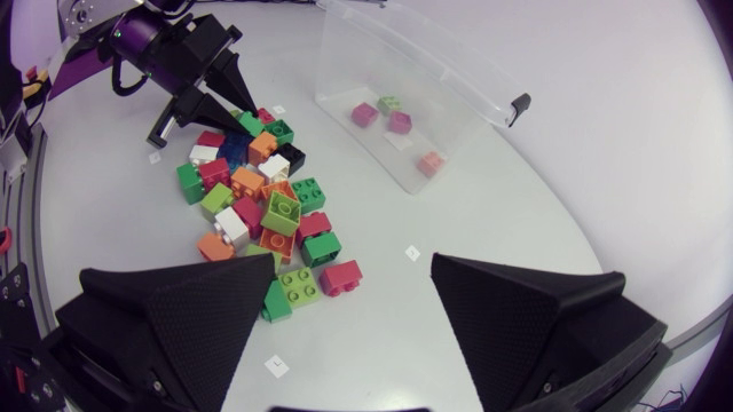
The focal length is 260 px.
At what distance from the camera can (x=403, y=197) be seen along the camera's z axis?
0.346 metres

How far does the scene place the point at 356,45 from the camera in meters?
0.284

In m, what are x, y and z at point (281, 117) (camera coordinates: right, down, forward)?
(-0.112, -0.113, 0.366)

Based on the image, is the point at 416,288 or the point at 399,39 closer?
the point at 399,39

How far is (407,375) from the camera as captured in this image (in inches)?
8.31

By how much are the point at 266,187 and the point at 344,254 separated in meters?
0.109

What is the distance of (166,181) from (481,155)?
1.754 ft

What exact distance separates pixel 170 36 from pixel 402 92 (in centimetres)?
25.4

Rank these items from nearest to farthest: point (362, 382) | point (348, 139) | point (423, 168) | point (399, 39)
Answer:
point (362, 382) < point (399, 39) < point (423, 168) < point (348, 139)

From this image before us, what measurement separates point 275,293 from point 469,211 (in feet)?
0.990

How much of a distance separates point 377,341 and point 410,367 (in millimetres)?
47

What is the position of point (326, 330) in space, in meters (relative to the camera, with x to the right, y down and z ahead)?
(-0.027, 0.130, 0.221)

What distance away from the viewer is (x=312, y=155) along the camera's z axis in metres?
0.340

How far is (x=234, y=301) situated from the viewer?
0.069 metres

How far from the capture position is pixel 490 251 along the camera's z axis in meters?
0.340

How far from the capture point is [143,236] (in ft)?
0.674

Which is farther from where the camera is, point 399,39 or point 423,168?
point 423,168

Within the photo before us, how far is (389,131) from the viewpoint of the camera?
32.0 centimetres

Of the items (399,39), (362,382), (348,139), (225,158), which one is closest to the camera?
(362,382)

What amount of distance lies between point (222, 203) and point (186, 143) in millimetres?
135

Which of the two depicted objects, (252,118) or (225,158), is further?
(252,118)

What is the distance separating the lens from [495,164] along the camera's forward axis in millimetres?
480

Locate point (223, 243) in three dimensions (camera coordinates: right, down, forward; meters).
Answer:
(-0.122, 0.046, 0.215)
